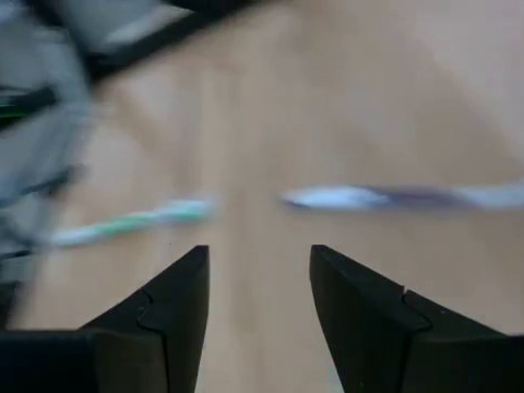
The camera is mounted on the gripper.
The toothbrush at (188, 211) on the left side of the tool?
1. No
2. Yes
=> 2
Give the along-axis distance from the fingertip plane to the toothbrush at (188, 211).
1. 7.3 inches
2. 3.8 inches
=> 1
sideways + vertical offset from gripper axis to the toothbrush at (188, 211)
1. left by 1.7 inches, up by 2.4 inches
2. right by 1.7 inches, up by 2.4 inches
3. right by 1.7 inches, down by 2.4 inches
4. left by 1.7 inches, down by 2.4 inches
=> 4
